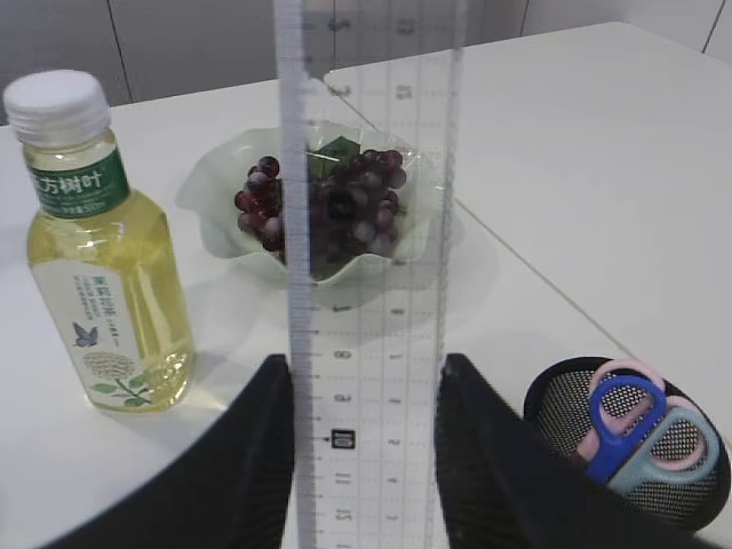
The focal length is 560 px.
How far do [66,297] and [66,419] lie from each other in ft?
0.353

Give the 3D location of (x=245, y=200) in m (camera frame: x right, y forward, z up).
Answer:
(-0.103, 0.468, 0.044)

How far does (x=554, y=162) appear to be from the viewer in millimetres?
614

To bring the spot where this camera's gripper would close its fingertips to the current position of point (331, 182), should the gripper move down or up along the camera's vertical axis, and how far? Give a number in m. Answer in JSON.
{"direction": "up", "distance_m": 0.038}

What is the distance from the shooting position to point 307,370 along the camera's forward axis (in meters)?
0.113

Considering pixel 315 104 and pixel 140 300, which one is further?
pixel 140 300

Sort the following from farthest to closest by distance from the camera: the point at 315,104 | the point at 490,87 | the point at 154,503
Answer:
1. the point at 490,87
2. the point at 315,104
3. the point at 154,503

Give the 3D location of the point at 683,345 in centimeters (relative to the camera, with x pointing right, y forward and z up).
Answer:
(23.0, 41.4, -6.8)

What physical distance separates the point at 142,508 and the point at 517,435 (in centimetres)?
5.3

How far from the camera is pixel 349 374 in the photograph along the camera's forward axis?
0.113 meters

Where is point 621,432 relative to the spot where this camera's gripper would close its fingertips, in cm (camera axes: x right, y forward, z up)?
(11.5, 13.3, -5.6)

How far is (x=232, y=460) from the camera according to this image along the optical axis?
0.079 meters

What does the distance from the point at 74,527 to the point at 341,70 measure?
1.020 feet

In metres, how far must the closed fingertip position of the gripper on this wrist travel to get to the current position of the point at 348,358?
0.011

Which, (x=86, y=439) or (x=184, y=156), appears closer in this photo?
(x=86, y=439)

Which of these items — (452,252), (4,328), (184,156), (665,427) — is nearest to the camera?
(665,427)

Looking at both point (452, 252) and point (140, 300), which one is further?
point (452, 252)

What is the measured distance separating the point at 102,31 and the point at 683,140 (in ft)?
2.929

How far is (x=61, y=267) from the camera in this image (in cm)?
27.4

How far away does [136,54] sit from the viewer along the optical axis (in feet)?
3.252

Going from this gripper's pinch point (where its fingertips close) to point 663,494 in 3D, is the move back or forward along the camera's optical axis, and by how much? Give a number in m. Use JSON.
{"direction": "forward", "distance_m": 0.118}

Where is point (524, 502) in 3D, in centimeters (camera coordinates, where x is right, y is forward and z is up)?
(1.9, 6.8, -3.0)

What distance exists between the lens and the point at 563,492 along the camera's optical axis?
2.77 inches

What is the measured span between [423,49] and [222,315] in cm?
36.0

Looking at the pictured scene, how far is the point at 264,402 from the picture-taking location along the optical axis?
0.096 m

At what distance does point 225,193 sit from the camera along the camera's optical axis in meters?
0.489

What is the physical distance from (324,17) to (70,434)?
0.340m
